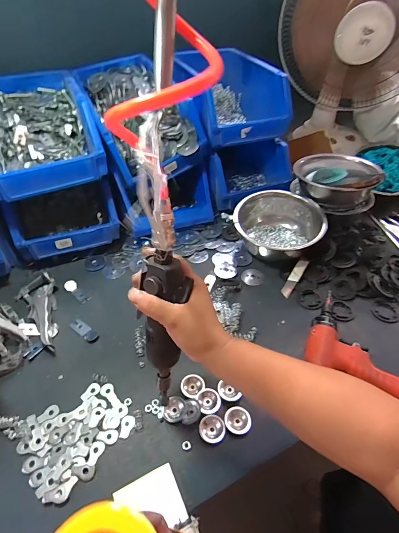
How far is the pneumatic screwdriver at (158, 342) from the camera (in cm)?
35.2
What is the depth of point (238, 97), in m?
0.686
